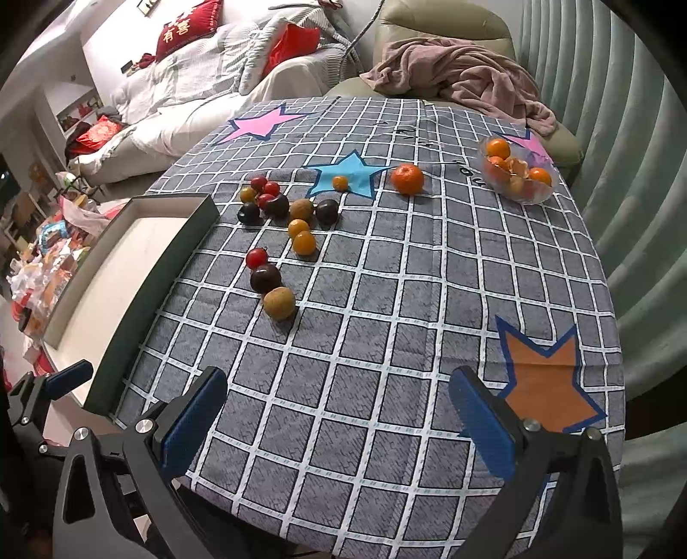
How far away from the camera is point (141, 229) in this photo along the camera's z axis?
0.32 m

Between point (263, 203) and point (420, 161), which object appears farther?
point (420, 161)

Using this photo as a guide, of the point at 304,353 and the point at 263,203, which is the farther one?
the point at 263,203

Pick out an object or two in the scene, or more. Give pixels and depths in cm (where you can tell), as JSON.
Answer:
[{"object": "red tomato", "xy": [256, 257], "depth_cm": 24.3}, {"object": "pink blanket", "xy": [464, 82]}, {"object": "dark plum", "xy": [265, 277], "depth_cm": 22.6}, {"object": "tangerine", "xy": [407, 179], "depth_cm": 27.5}]

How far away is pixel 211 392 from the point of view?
3.63 inches

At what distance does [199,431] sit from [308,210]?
239 mm

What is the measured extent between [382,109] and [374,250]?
0.42 m

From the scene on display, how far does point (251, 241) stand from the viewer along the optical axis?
27.5cm

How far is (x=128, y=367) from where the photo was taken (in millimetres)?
206

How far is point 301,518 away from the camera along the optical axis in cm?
13.4

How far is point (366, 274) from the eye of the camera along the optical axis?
0.24 meters

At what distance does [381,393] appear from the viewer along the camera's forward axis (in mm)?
181

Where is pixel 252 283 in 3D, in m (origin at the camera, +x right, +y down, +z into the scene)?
(-0.076, -0.009, 0.229)

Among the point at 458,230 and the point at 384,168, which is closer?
the point at 458,230

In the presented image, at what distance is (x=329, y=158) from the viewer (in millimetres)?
358

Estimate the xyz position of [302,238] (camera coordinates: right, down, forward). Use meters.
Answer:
(-0.033, -0.053, 0.246)

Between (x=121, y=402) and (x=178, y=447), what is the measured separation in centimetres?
21.7

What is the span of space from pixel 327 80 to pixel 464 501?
122.5 centimetres
